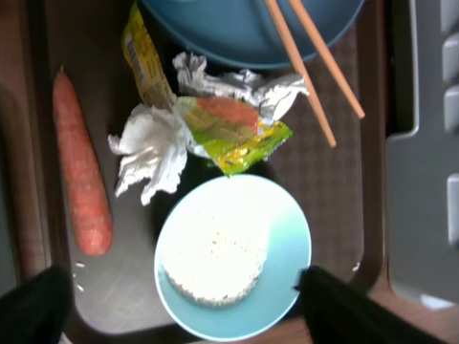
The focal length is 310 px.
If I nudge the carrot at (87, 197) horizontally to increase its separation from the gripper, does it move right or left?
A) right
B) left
B)
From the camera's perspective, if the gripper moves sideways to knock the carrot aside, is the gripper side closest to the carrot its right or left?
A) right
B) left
B)
